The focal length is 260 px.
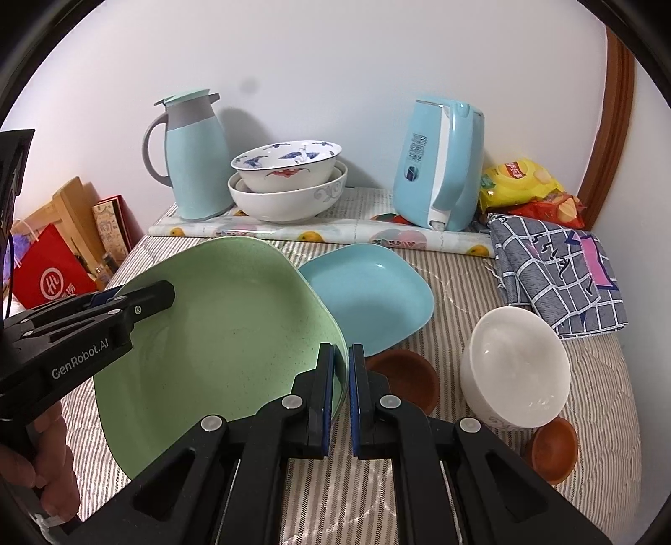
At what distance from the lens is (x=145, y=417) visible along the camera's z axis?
0.113 meters

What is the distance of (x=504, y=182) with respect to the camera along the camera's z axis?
0.361 m

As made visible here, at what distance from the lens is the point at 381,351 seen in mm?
225

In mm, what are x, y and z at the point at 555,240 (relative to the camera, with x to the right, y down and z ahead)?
(319, -68, 283)

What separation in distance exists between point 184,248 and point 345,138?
350mm

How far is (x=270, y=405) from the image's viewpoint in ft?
0.246

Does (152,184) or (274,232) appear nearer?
(274,232)

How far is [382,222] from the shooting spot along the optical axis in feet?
1.255

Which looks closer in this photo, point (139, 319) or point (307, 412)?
point (307, 412)

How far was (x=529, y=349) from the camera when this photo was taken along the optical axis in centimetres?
21.1

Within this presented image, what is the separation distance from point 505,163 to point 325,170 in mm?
376

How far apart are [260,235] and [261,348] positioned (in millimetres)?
252

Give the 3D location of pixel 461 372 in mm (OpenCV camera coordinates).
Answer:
(106, 76, 201)

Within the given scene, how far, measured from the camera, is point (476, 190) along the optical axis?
33.9cm

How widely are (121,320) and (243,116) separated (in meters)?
0.471

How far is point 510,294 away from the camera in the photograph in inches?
11.15

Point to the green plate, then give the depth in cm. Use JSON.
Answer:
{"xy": [217, 336], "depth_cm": 15.2}

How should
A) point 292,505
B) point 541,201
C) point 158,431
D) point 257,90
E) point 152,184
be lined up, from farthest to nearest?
point 152,184 → point 257,90 → point 541,201 → point 292,505 → point 158,431
